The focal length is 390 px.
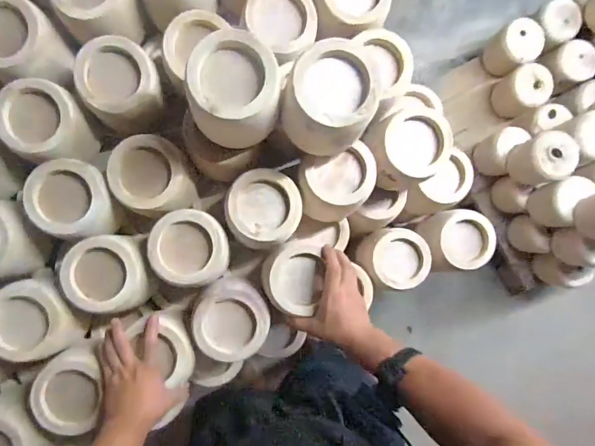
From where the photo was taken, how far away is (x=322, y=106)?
0.55 m

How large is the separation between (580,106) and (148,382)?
53.81 inches

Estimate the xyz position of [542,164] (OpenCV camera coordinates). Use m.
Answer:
(0.654, -0.151, 1.104)

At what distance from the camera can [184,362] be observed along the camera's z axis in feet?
2.04

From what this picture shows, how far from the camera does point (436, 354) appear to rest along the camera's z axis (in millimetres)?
1709

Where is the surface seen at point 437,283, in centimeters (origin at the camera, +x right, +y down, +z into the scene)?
(57.0, 25.2, 162.9)

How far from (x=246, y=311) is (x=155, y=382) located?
0.18 metres

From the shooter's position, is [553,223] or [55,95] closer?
[55,95]

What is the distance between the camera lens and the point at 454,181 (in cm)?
83.3

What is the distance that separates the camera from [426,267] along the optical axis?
0.80 metres

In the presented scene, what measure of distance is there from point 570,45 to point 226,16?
995 mm

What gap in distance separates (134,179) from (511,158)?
40.72 inches

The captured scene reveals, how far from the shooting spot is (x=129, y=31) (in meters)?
0.68

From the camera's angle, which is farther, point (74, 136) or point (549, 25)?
point (549, 25)

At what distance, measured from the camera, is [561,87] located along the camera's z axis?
4.083ft

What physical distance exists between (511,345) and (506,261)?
0.42 meters

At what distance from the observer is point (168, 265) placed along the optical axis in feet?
2.07

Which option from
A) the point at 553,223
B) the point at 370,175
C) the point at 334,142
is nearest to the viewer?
the point at 334,142

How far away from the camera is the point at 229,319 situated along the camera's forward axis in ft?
2.08

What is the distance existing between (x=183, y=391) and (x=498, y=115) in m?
1.22

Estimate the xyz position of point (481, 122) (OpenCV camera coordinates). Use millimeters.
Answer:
(595, -322, 1341)

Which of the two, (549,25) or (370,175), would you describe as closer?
(370,175)

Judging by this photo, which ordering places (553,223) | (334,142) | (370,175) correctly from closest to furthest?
1. (334,142)
2. (370,175)
3. (553,223)
